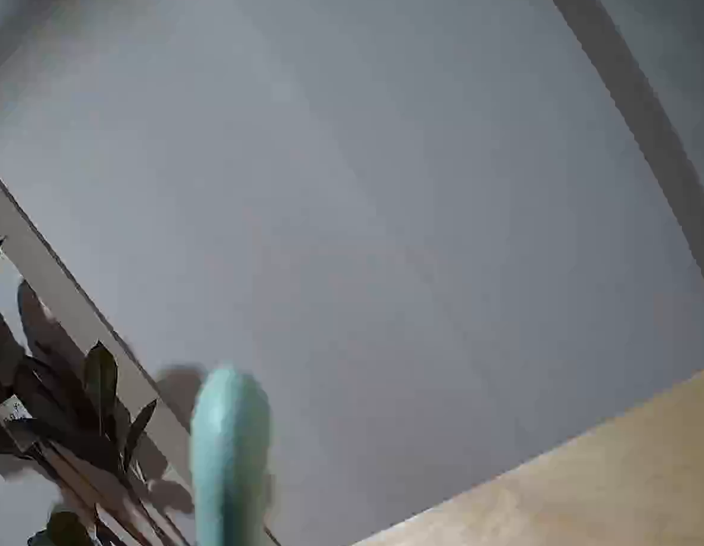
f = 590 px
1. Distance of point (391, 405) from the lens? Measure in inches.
62.3 inches
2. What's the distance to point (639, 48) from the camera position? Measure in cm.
141.0 centimeters
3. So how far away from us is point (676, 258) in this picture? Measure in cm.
130.5 centimeters
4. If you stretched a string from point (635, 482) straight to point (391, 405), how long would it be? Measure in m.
1.282 meters
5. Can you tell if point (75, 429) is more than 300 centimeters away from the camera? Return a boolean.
false
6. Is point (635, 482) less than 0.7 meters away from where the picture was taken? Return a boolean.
true
